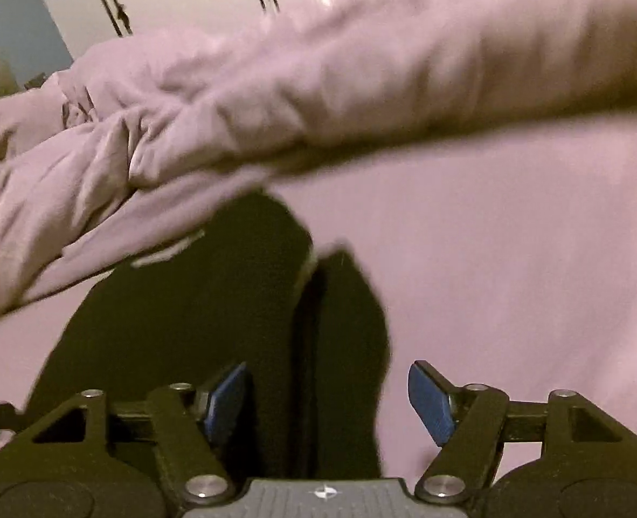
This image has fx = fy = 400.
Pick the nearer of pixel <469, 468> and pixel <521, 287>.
pixel <469, 468>

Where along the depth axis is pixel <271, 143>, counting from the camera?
0.434 m

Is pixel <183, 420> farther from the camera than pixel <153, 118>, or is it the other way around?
pixel <153, 118>

